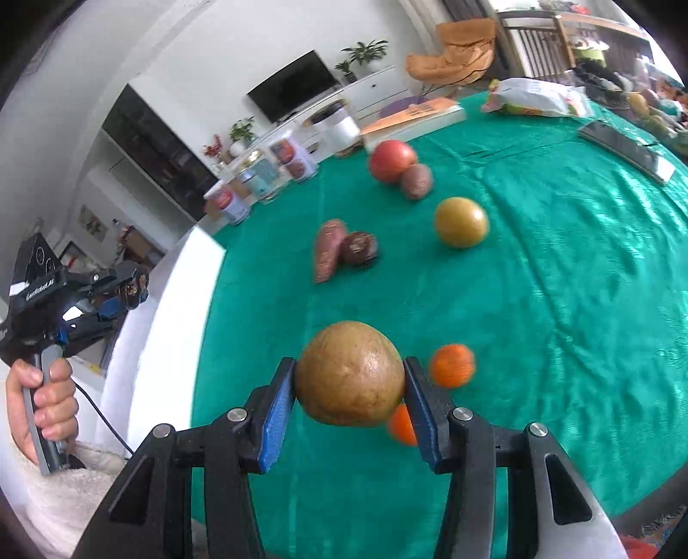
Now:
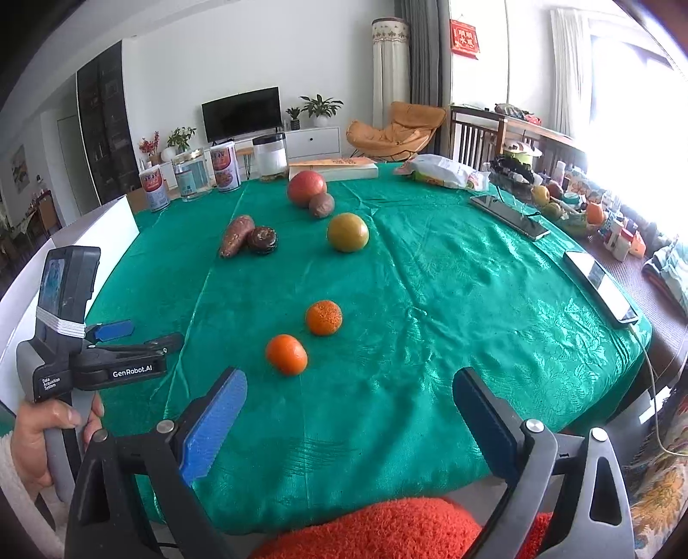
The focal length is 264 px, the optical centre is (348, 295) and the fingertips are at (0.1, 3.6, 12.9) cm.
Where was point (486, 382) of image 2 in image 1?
[622, 433]
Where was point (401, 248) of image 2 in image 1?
[527, 230]
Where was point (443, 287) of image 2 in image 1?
[586, 290]
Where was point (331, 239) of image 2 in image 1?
[441, 235]
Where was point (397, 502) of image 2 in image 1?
out of view
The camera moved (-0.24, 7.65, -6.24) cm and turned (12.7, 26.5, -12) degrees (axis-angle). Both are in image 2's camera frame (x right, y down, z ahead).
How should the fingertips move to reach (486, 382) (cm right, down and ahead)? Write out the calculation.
In image 1: (622, 433)
Lens distortion: too large to triangulate
Depth by eye ~ 18.6 cm
Right of the camera ~ 11.3 cm
Down from the camera ~ 7.1 cm
Offset = (right, down, depth) - fingertips = (11.3, 7.1, 18.6) - (0.1, 3.6, 12.9) = (11.2, 3.5, 5.7) cm
Between the fingers? no
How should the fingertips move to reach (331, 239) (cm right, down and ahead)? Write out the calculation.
In image 1: (441, 235)
Lens distortion: small
Corrected for the turn = (441, 235) rotated by (-12.7, -26.5, 12) degrees = (319, 303)
Parallax in y = 303 - 239 = 64 px
Pixels from centre = 303 - 295 = 8 px
Depth = (focal length * move down - pixels from centre * move ahead) / parallax = (264 * 7.65 - 8 * (-6.24)) / 64 = (2019.6 - (-49.92)) / 64 = 2069.52 / 64 = 32.3 cm
Right of the camera = (x - centre x) * depth / focal length = (331 - 348) * 32.3 / 264 = -2.1 cm
Down from the camera = (y - centre y) * depth / focal length = (239 - 295) * 32.3 / 264 = -6.9 cm
Offset = (right, down, depth) - fingertips = (-2.1, -6.9, 32.3) - (0.1, 3.6, 12.9) = (-2.2, -10.5, 19.4) cm
Between the fingers? no
